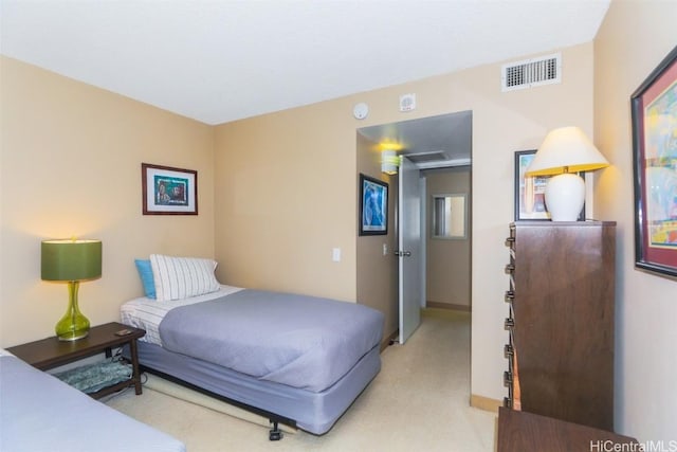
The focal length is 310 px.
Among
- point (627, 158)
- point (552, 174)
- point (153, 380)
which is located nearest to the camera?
point (627, 158)

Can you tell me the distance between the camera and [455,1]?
63.2 inches

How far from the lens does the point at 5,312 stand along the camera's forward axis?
2.11 meters

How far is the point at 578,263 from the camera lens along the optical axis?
4.88ft

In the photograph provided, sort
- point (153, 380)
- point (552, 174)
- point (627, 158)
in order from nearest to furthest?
1. point (627, 158)
2. point (552, 174)
3. point (153, 380)

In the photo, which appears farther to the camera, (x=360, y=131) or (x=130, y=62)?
(x=360, y=131)

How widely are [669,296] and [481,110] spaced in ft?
5.26

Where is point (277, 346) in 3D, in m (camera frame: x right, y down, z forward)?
(-0.36, 0.70, 1.83)

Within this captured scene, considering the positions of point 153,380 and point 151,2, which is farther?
point 153,380

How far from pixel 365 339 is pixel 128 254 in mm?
2199

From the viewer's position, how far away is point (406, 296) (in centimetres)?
356

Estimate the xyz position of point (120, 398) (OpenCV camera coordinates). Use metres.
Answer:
(-1.62, 1.28, 2.33)

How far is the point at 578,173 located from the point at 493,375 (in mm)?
1461

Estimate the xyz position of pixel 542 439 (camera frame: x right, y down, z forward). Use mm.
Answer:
(720, 756, 1111)

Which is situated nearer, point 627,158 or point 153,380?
point 627,158

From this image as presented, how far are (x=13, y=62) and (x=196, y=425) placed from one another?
271cm

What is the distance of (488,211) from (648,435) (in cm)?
137

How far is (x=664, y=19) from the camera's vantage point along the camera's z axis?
1061 millimetres

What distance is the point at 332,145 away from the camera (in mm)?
2865

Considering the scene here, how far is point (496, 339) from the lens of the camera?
2223 millimetres

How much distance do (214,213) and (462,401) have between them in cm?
302

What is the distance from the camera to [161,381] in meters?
2.54

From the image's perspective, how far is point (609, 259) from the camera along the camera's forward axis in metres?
1.45
